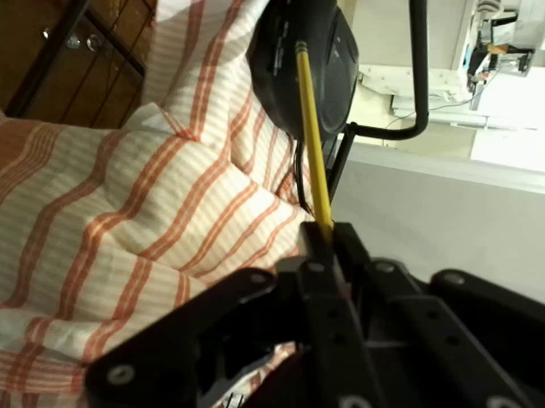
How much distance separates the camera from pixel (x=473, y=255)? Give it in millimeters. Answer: 1162 millimeters
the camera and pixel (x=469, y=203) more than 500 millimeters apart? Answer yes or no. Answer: Yes
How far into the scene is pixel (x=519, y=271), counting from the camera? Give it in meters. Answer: 1.129 meters
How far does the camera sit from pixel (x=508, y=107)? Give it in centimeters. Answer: 286.9 centimeters
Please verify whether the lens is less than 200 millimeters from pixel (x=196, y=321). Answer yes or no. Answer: Yes
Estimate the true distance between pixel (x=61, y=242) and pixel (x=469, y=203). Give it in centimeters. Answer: 111.9 centimeters
